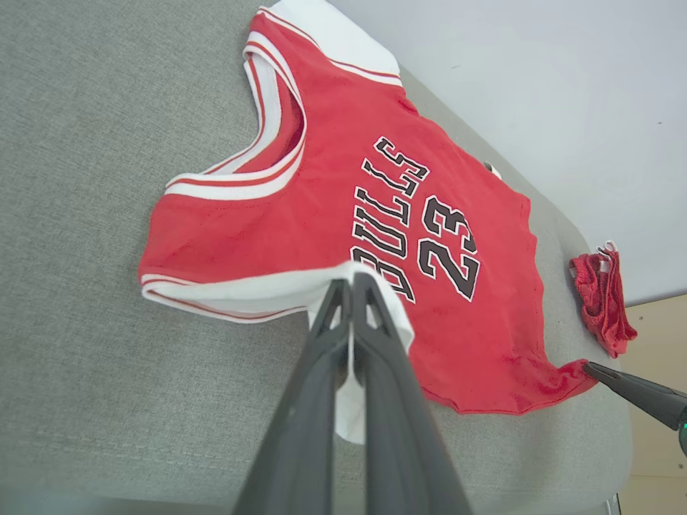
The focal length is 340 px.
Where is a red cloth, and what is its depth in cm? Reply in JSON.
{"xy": [602, 300], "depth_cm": 49.1}
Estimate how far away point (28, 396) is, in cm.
15.1
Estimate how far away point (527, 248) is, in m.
0.448
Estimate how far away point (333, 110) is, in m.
0.290
